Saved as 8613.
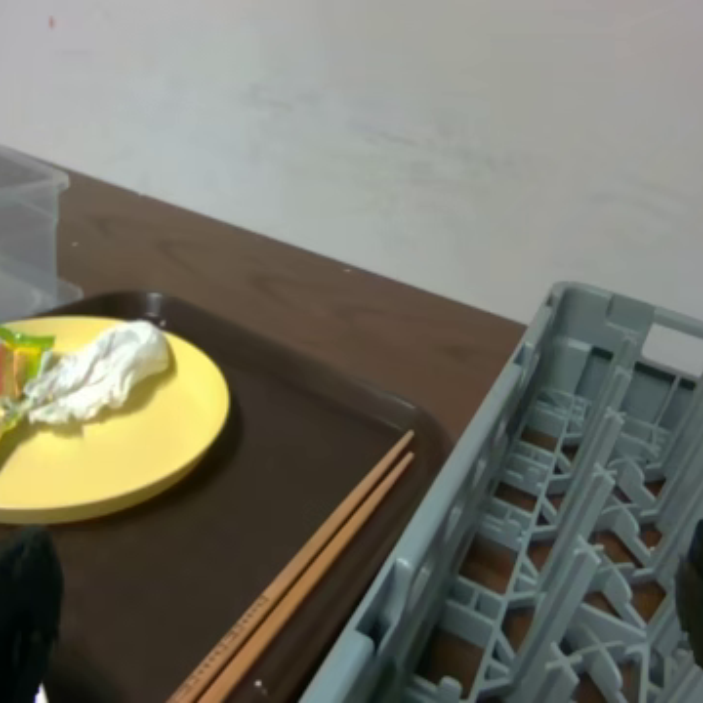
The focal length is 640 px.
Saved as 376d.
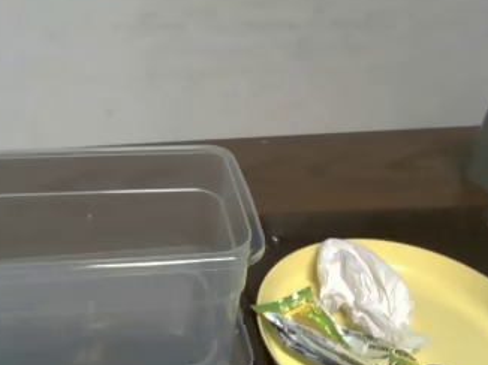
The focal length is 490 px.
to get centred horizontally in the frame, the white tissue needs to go left.
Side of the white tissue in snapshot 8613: left.
